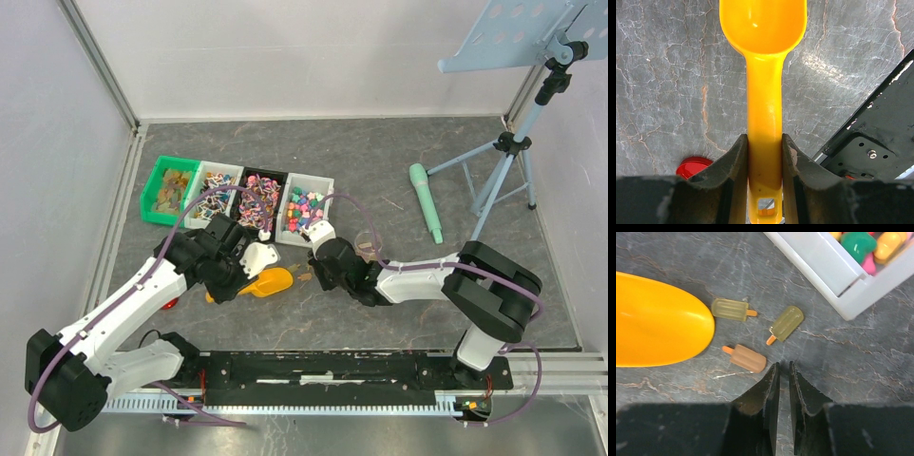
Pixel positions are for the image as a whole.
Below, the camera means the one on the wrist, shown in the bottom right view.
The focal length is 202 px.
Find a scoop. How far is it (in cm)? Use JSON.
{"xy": [641, 321], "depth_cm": 14.7}
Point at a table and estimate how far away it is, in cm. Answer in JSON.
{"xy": [893, 349], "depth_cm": 15.0}
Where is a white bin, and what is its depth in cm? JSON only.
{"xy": [832, 274], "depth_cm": 11.5}
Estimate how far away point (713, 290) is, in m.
0.158
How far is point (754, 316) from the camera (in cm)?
15.6
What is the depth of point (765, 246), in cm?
15.4
